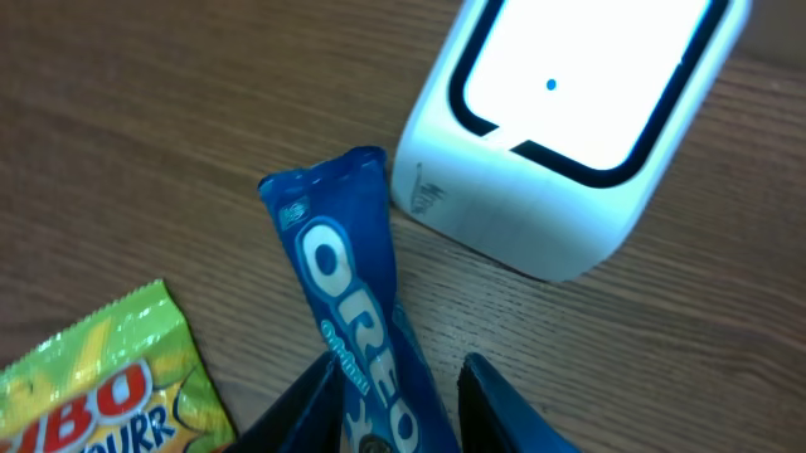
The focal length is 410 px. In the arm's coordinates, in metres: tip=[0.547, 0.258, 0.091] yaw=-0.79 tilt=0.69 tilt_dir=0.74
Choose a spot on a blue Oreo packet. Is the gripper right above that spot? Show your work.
Blue Oreo packet: at (325, 200)
Going straight down, the gripper lands at: (394, 359)
Gap right in the image: about -0.028 m
Gap up in the image: about 0.061 m
Image right, in the arm's axes = (cos(yaw), sin(yaw)) = (cos(-0.79), sin(-0.79)) = (0.704, -0.710)
Image up, in the arm's axes = (-sin(yaw), cos(yaw)) = (0.710, 0.704)
Move = gap right * image right + gap up * image up = -0.028 * (0.704, -0.710) + 0.061 * (0.710, 0.704) = (0.024, 0.063) m
Target = tip + move = (0.547, 0.258) + (0.024, 0.063) = (0.571, 0.321) m
Length of the move = sqrt(0.024^2 + 0.063^2) = 0.067 m
Lined up (within 0.02 m)? 0.067 >= 0.02, so no
